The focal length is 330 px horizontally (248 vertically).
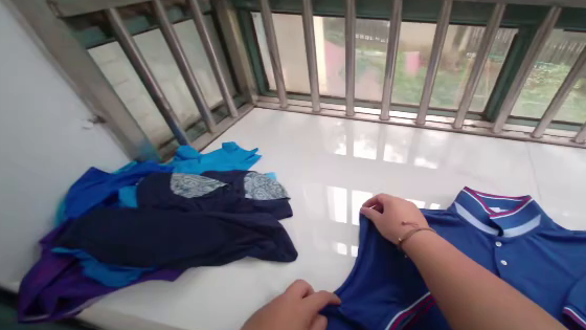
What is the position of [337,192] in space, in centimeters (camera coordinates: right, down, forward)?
(18.3, 14.3, 131.6)

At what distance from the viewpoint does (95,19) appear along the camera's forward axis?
55.7 cm

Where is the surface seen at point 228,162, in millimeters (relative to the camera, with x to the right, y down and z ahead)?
(-136, -8, 767)

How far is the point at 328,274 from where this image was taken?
0.553 metres

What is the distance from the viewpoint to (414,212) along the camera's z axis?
1.728 ft

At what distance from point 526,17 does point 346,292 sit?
0.772 metres

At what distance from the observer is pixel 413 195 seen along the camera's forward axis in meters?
1.148

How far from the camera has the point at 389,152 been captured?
1004 mm

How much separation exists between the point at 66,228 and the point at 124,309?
211 millimetres

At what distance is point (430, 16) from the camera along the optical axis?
2.081 ft

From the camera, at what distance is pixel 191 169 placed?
738mm

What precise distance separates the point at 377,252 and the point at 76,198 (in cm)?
50.9

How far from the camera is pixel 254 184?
689 millimetres

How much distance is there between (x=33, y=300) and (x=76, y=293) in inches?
2.22

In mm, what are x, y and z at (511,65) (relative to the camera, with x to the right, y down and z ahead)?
(512, -309, 657)

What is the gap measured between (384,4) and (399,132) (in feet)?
1.434

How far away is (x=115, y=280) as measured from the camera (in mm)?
566
